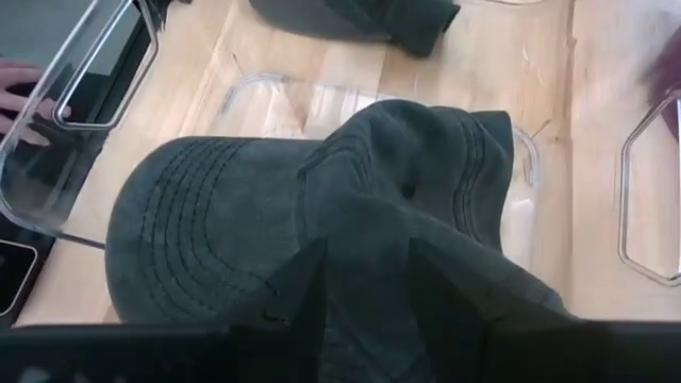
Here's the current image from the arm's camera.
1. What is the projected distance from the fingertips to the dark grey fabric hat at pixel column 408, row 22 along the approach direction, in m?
roughly 0.175 metres
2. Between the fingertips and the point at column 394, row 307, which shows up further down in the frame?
the point at column 394, row 307
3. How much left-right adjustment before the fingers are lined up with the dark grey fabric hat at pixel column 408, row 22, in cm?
4.0 centimetres right
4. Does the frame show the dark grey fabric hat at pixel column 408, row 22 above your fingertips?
yes
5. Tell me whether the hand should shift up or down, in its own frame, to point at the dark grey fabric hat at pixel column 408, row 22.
up
